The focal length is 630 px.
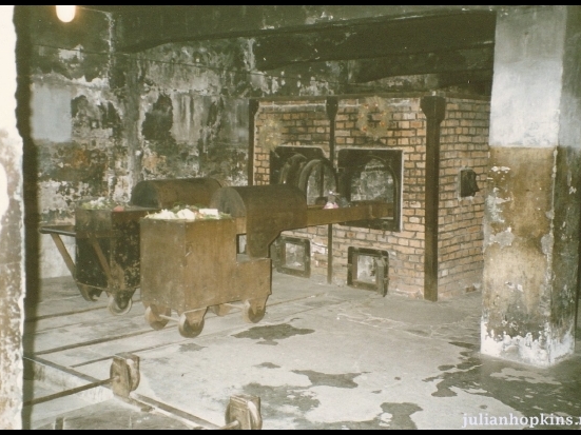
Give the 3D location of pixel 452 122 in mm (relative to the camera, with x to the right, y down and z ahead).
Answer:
(1832, -1071, 7069)

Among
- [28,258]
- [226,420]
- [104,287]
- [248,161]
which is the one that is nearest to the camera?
[226,420]

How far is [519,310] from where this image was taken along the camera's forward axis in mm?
4995

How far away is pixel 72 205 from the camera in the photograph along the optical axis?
8.02 metres

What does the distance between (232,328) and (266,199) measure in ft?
4.21

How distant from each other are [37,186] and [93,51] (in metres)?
1.85

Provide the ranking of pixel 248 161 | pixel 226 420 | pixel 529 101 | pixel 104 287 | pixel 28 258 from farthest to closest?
1. pixel 248 161
2. pixel 28 258
3. pixel 104 287
4. pixel 529 101
5. pixel 226 420

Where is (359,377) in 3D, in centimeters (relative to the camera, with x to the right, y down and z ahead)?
(50, 118, 460)

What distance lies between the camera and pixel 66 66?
7.73 m

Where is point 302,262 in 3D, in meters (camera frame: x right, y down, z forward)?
(0.16, 0.61, 8.48)

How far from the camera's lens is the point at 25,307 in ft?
21.5

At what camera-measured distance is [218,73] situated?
9.06 m

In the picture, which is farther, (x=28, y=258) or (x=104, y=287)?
(x=28, y=258)

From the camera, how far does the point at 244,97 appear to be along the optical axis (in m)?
9.41

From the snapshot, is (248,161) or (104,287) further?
(248,161)

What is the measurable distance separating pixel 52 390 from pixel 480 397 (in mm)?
3087

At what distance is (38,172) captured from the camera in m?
7.65

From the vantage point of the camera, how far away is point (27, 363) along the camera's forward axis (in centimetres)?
486

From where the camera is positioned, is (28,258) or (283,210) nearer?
(283,210)

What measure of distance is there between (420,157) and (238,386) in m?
3.72

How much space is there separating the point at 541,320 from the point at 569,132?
4.85 ft

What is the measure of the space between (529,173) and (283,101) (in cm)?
424

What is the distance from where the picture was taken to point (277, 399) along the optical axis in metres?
4.16
